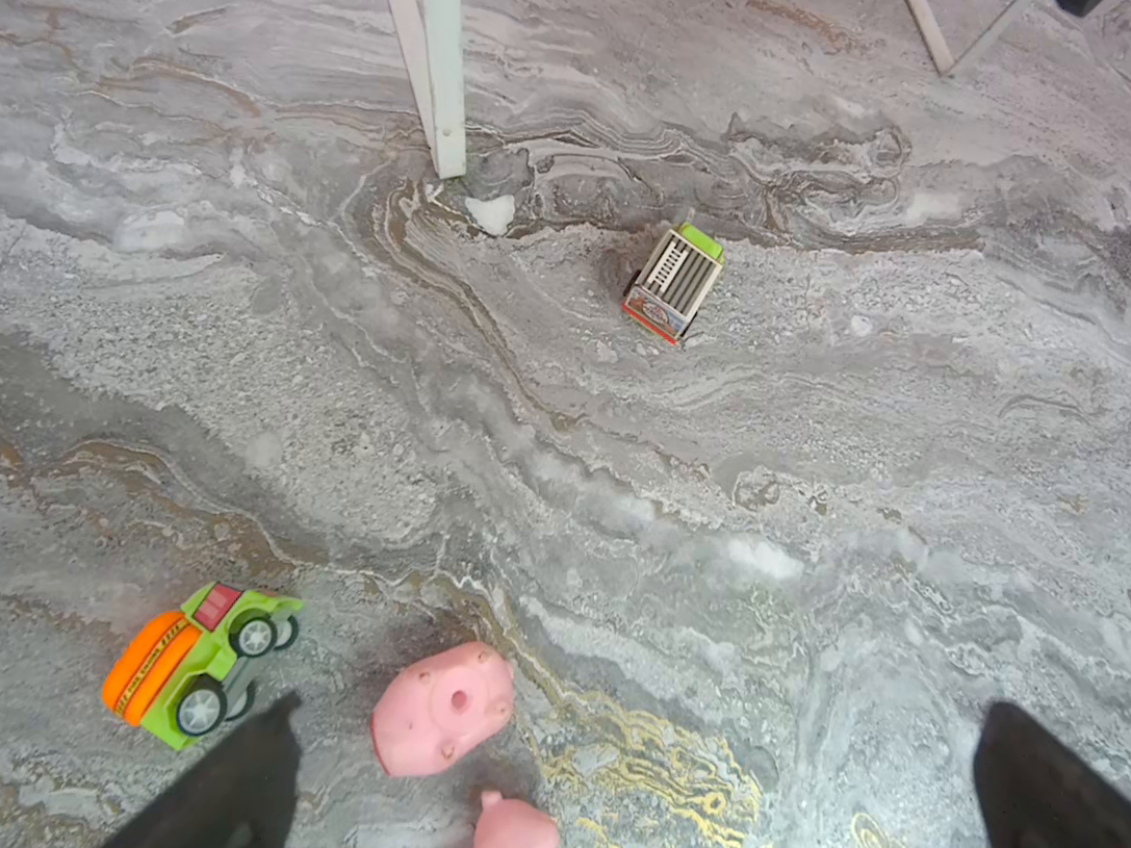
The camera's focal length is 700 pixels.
* **the pig at column 442, row 709 → the white shelf leg at column 442, row 0 length:** 0.208 m
* **the white shelf leg vs the brown-green truck at column 672, row 280 closest:** The white shelf leg
* **required jaw opening for the orange-green truck at column 195, row 667:** 0.037 m
